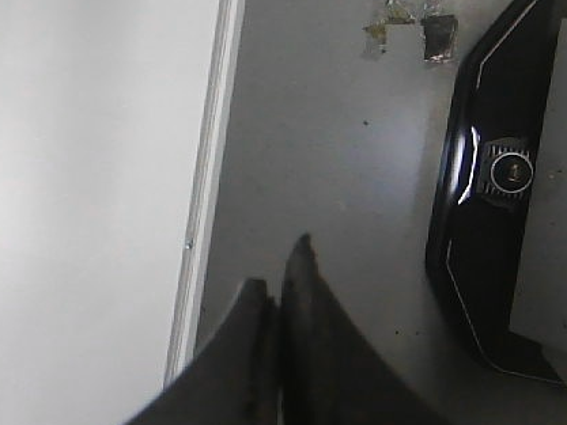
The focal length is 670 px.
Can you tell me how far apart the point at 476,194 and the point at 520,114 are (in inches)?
4.68

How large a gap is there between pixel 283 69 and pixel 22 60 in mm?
692

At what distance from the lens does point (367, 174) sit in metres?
1.005

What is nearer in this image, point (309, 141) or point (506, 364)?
point (506, 364)

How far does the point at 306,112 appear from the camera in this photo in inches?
39.38

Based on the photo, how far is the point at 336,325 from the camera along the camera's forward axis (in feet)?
0.328

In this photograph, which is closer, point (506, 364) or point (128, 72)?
point (128, 72)

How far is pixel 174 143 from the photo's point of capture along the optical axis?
336 millimetres

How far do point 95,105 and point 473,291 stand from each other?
2.275ft

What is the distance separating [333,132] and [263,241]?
19.8 centimetres

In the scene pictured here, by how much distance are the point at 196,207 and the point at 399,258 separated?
70.4 cm

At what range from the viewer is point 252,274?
1.032 m

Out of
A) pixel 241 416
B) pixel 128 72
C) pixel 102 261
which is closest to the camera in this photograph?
pixel 241 416

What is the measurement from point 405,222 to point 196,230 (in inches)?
27.34

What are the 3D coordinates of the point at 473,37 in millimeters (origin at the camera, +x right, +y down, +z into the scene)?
(280, -258, 971)

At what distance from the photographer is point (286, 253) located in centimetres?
102.6

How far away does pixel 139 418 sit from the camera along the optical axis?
0.076m

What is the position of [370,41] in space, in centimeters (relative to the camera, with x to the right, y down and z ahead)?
(13.1, -25.7, 98.8)

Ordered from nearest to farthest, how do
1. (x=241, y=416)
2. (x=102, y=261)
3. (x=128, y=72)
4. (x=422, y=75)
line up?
(x=241, y=416), (x=128, y=72), (x=102, y=261), (x=422, y=75)

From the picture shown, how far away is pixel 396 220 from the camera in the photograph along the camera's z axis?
1008 millimetres

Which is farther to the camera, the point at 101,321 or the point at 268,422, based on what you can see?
the point at 101,321

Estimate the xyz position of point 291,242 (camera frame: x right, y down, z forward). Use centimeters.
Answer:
(1.3, 4.6, 102.3)

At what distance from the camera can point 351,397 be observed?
0.081 meters
